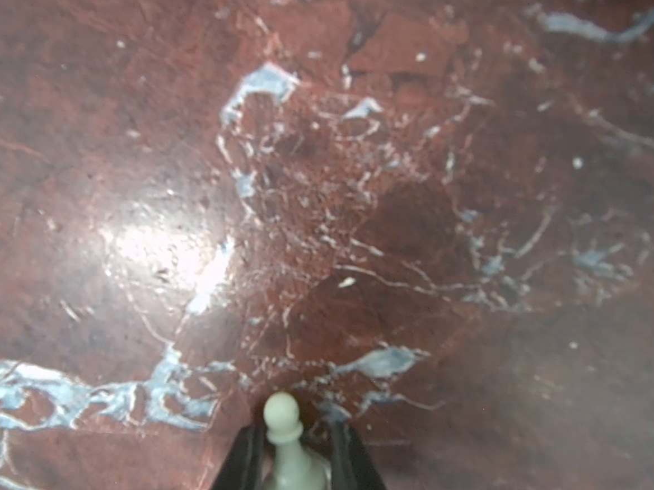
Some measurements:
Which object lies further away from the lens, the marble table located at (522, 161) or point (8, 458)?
point (8, 458)
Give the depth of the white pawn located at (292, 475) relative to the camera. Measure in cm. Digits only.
9.3
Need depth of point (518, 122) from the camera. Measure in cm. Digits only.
7.5
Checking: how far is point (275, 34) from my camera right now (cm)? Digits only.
7.0
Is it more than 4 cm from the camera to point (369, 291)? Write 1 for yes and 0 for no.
1
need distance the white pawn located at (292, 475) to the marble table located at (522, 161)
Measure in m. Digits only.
0.083
